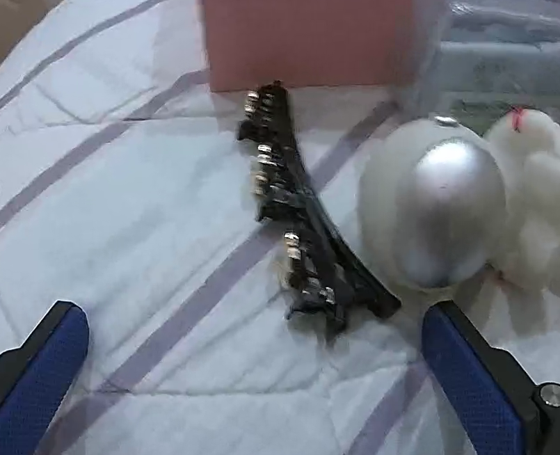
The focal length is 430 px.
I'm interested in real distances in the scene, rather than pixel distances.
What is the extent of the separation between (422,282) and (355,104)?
81 millimetres

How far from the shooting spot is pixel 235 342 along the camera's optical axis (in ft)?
0.36

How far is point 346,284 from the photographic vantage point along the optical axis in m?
0.11

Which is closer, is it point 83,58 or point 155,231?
point 155,231

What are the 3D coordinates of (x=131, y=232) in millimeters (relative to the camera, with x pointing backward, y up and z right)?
(-125, -2, -45)

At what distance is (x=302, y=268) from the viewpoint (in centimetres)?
11.7

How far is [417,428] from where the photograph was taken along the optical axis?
100 mm

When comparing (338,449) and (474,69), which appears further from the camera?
(474,69)

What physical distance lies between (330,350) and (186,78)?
11.5cm

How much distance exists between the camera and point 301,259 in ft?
0.39

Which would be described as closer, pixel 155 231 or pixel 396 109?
pixel 155 231

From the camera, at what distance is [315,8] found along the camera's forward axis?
13.0cm

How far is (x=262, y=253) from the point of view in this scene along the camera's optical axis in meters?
0.12

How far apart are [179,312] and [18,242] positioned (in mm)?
60

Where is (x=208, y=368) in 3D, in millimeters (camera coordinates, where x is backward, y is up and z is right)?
(-107, -37, -18)

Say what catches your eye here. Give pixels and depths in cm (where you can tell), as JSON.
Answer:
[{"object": "clear plastic box", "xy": [512, 40]}, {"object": "white plush", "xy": [547, 185], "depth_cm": 9.7}, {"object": "black studded hair clip", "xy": [302, 213], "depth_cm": 12.5}]

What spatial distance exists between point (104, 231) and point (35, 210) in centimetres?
2.8

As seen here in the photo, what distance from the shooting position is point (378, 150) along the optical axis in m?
0.11
